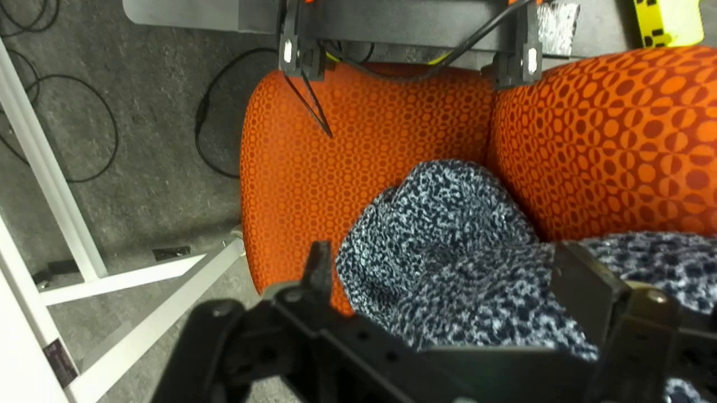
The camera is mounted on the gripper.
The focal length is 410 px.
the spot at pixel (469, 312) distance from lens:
295 mm
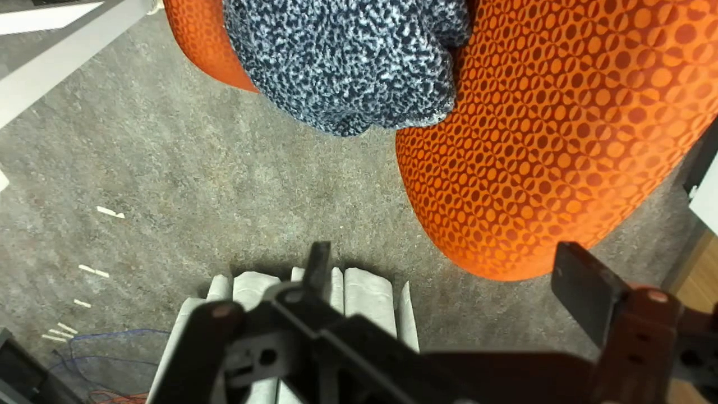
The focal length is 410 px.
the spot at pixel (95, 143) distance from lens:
1454 mm
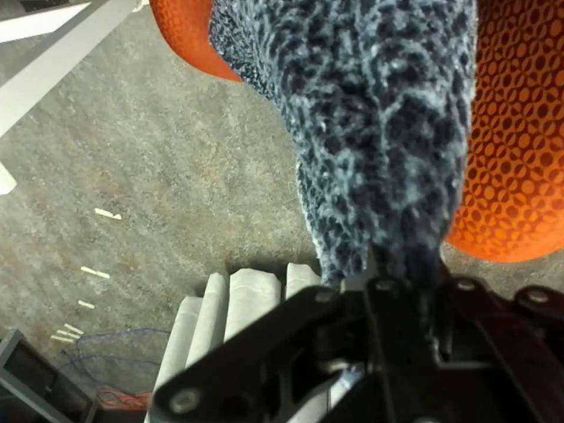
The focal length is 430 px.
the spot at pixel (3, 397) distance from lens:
2444 mm
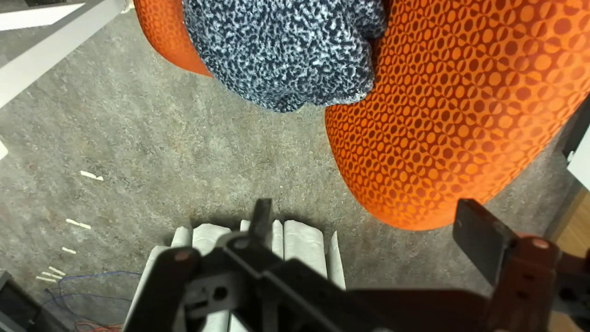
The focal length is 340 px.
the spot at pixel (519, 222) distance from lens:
1901 mm
